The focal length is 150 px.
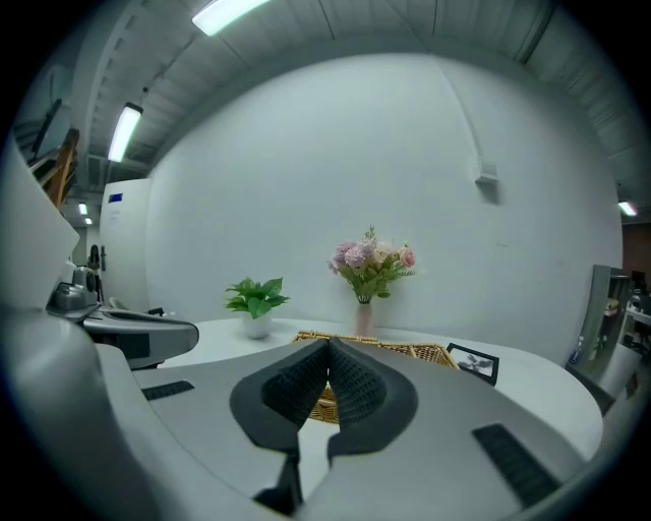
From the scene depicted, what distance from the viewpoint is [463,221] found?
1.463ft

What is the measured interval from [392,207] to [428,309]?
39.8 cm

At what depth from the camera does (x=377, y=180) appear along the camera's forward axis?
1.710 feet

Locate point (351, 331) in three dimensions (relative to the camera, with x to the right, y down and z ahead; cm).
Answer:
(8.0, 24.4, 51.4)

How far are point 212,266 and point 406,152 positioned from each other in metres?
1.107

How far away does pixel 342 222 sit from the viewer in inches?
22.17

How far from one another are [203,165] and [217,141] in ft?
0.617

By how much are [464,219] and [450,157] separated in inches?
10.10

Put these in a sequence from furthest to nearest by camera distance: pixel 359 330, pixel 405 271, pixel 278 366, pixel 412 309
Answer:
pixel 412 309 → pixel 359 330 → pixel 405 271 → pixel 278 366

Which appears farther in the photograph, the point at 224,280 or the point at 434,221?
the point at 224,280

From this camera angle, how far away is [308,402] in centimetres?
7.4

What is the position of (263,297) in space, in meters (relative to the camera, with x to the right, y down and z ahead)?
(-0.199, 0.108, 0.443)

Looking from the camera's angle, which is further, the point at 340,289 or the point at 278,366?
the point at 340,289

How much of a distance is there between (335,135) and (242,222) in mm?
587

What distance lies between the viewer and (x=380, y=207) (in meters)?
0.524

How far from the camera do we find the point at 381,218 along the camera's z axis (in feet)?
1.723

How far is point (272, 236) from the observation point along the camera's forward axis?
25.28 inches

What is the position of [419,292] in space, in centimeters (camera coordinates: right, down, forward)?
(32.5, 10.8, 49.9)

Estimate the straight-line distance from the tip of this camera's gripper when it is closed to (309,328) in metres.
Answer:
0.472

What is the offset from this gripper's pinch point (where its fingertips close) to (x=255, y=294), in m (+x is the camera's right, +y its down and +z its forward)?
(-0.216, 0.045, 0.330)

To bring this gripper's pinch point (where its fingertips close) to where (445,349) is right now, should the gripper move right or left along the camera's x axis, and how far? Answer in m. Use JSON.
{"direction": "right", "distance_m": 0.248}

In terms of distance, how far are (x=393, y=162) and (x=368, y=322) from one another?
577 mm

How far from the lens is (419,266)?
49.7cm

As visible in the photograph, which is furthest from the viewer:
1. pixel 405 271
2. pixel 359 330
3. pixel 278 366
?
pixel 359 330

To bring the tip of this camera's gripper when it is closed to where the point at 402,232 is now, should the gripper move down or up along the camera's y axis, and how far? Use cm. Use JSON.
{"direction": "up", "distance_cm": 15.9}

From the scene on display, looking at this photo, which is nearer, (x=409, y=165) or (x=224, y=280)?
(x=409, y=165)

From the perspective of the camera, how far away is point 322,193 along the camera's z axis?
0.577 m
